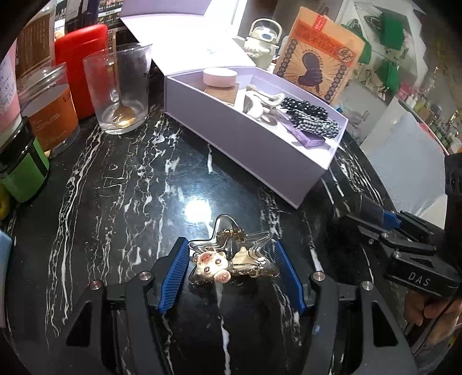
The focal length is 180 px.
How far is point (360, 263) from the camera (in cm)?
15.3
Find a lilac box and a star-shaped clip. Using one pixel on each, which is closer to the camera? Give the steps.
Lilac box: at (267, 151), depth ≈ 16.2 cm
Star-shaped clip: at (231, 253), depth ≈ 10.8 cm
Comparison: 10.8 < 16.2
Closer: star-shaped clip
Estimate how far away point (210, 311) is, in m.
0.107
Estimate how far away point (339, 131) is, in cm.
23.7
